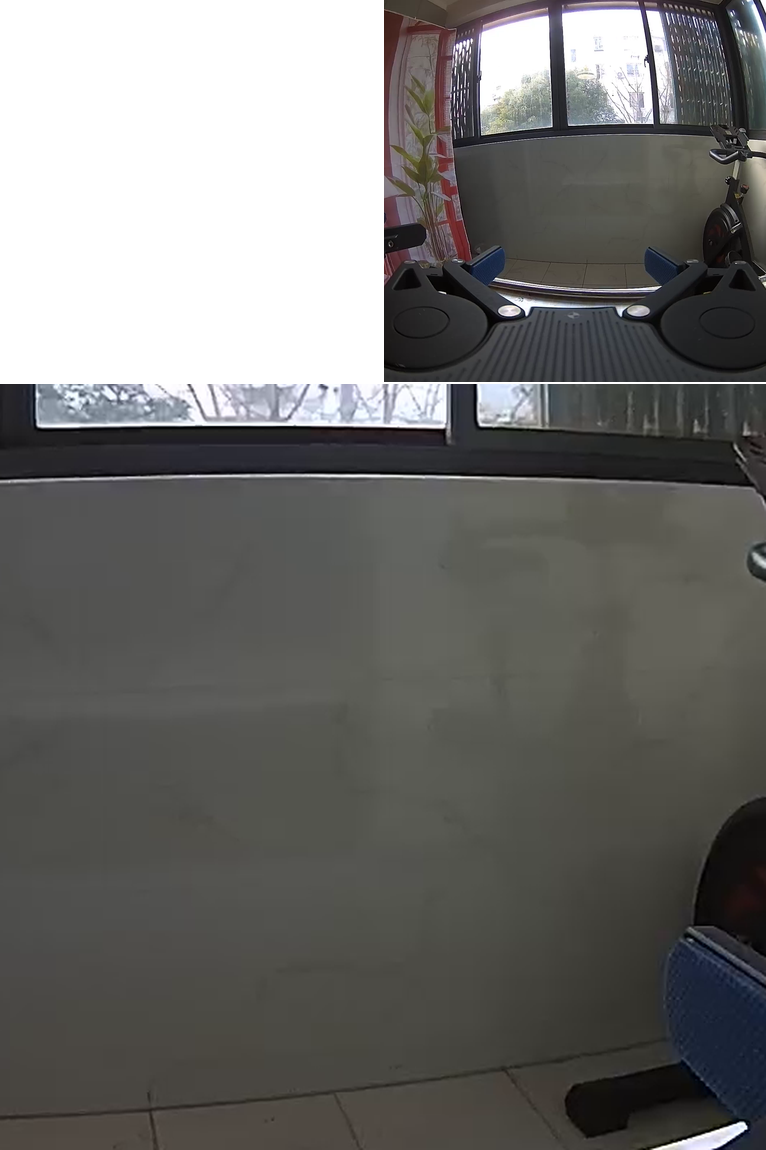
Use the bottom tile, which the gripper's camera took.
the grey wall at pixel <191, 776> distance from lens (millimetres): 1596
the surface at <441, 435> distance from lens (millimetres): 1707
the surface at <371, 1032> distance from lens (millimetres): 1779
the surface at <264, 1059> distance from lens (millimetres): 1743
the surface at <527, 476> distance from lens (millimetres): 1691
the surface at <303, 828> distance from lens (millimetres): 1660
